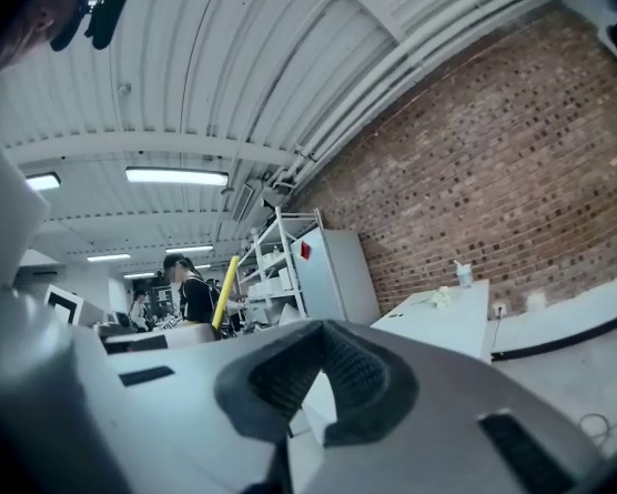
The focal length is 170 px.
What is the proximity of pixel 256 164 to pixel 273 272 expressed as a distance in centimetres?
165.2

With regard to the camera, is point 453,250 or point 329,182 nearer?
point 453,250

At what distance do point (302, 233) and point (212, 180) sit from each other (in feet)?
4.676

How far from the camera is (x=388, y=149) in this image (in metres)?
1.364

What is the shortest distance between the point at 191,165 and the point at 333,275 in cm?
230.7

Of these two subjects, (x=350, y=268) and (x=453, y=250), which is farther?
(x=350, y=268)

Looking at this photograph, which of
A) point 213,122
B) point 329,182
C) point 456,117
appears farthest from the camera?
point 329,182

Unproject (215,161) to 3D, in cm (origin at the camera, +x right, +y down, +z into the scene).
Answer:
(-128.4, -113.5, 198.9)

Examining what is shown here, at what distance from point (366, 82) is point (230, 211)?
3.265 m

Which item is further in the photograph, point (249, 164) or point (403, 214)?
point (249, 164)

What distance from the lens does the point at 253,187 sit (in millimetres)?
2444

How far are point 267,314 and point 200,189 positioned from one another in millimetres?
2238

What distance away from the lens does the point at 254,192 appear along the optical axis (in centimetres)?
256.5

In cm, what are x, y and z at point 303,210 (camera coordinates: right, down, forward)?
(-8.3, -57.3, 258.9)

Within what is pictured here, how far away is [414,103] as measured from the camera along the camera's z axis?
3.457ft

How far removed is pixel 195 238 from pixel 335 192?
405.0 centimetres

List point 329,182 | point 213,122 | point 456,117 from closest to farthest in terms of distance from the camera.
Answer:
1. point 456,117
2. point 213,122
3. point 329,182

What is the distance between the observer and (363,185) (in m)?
1.670

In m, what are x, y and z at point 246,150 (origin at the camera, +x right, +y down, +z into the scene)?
(-0.784, -1.178, 1.842)

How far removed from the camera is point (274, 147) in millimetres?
2046

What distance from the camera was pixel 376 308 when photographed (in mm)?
1549

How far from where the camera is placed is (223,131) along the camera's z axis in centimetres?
158.7

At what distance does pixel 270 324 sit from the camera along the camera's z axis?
221.4 centimetres
